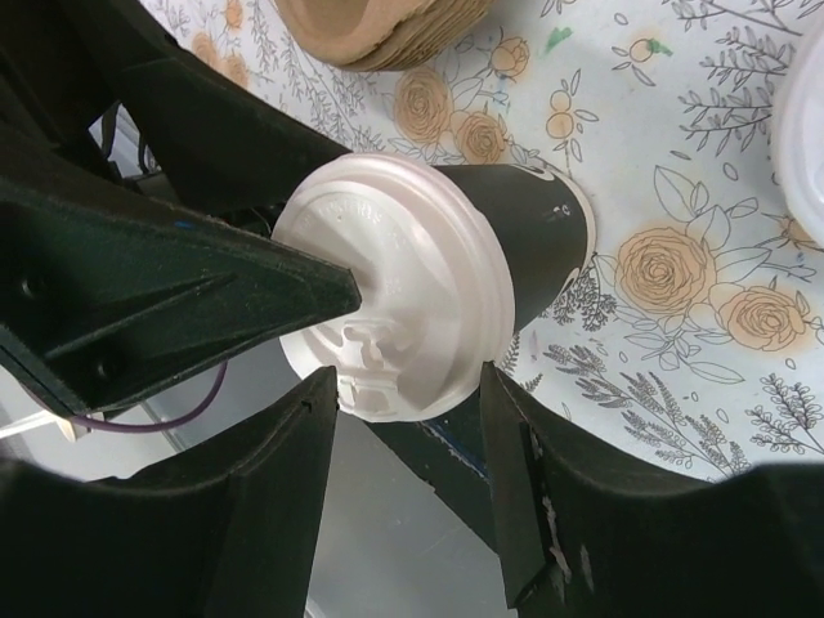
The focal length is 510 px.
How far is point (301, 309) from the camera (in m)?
0.142
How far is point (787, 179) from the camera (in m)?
0.131
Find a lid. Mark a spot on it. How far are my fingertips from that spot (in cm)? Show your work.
Where the fingertips would meet: pixel (407, 379), depth ~ 14.9 cm
Lid: pixel (384, 218), depth ~ 14.5 cm
Forward = object depth - fingertip depth = 14.5 - 14.9 = -0.4 cm
Right of the fingertips ~ -0.7 cm
Down from the fingertips ~ -4.7 cm
Total distance = sqrt(forward**2 + right**2 + down**2) = sqrt((-0.4)**2 + (-0.7)**2 + (-4.7)**2) = 4.8 cm
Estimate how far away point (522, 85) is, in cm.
22.7
